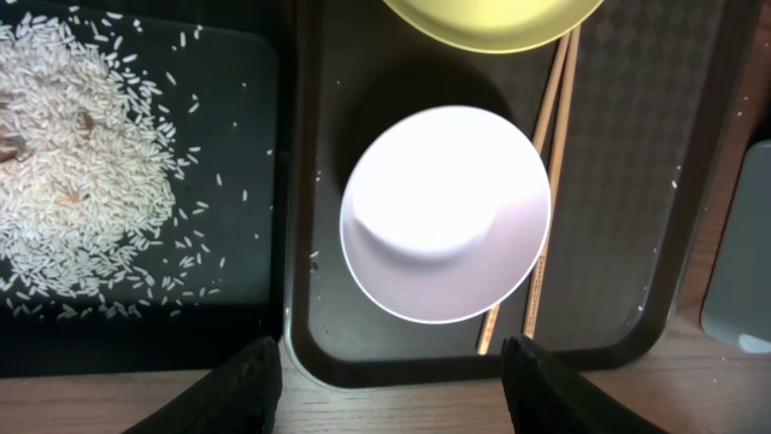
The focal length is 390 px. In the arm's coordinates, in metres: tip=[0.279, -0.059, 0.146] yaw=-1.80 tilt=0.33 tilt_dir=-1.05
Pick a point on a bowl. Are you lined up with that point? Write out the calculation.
Bowl: pixel (446, 210)
Where the gripper would land: (326, 216)
Gap right in the picture ≈ 0.077 m
Gap up in the picture ≈ 0.001 m
Picture right, in the arm's axes = (cos(yaw), sin(yaw)) = (cos(-1.80), sin(-1.80)) = (-0.227, -0.974)
Picture up, in the arm's axes = (-sin(yaw), cos(yaw)) = (0.974, -0.227)
Move = gap right × picture right + gap up × picture up = 0.077 × (-0.227, -0.974) + 0.001 × (0.974, -0.227) = (-0.017, -0.075) m
Target = tip + move = (0.279, -0.059) + (-0.017, -0.075) = (0.262, -0.134) m
Length of the move = √((-0.017)² + (-0.075)²) = 0.077 m
Lined up (within 0.02 m)? 0.077 ≥ 0.02, so no
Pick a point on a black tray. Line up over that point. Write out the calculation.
Black tray: pixel (663, 47)
Where the gripper would land: (326, 216)
Gap right in the picture ≈ 0.230 m
Gap up in the picture ≈ 0.108 m
Picture right, in the arm's axes = (cos(yaw), sin(yaw)) = (cos(-1.80), sin(-1.80)) = (-0.227, -0.974)
Picture up, in the arm's axes = (-sin(yaw), cos(yaw)) = (0.974, -0.227)
Move = gap right × picture right + gap up × picture up = 0.230 × (-0.227, -0.974) + 0.108 × (0.974, -0.227) = (0.053, -0.249) m
Target = tip + move = (0.279, -0.059) + (0.053, -0.249) = (0.332, -0.308) m
Length of the move = √(0.053² + (-0.249)²) = 0.255 m
Lined up already (within 0.02 m)? 0.255 ≥ 0.02, so no
